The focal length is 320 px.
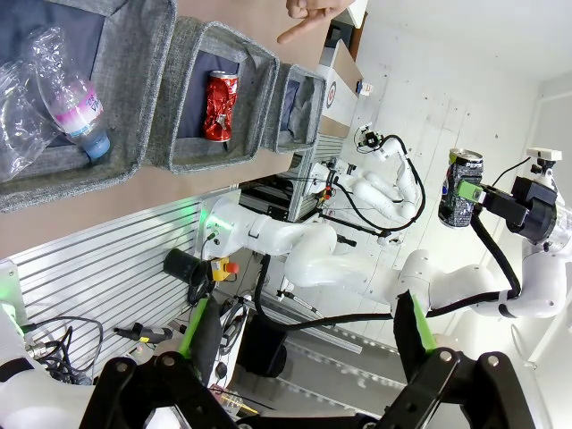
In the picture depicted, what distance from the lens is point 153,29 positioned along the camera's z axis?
300 mm

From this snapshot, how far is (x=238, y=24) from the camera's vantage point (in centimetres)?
54.4

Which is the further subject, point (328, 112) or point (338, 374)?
point (338, 374)

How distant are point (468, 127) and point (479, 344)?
230.3 centimetres

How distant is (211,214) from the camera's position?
994mm

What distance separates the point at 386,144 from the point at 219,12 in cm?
146.8

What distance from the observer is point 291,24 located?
732mm

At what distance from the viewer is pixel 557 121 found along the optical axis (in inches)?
86.55

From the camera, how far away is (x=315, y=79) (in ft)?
2.94

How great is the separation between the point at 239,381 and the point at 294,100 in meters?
2.49

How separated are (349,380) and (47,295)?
3.13 metres

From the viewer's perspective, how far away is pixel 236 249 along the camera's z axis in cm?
103.0

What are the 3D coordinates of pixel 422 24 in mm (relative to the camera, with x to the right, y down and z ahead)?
(1423, -2074, 2803)

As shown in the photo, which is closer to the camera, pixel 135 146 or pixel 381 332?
pixel 135 146

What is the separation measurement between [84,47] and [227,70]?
1.055 feet

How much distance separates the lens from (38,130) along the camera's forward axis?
0.784 ft

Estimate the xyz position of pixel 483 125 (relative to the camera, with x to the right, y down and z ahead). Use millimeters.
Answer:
(2116, -1024, 2985)

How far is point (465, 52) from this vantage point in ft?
9.31

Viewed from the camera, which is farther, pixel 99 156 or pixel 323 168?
pixel 323 168

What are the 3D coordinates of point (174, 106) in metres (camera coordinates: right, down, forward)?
(-0.147, -0.146, 0.384)

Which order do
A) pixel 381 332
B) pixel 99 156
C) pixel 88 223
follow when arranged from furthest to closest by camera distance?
pixel 381 332
pixel 88 223
pixel 99 156

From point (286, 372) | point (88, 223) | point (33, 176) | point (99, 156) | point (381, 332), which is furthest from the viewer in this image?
point (381, 332)

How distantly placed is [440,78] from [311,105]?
9.474 feet
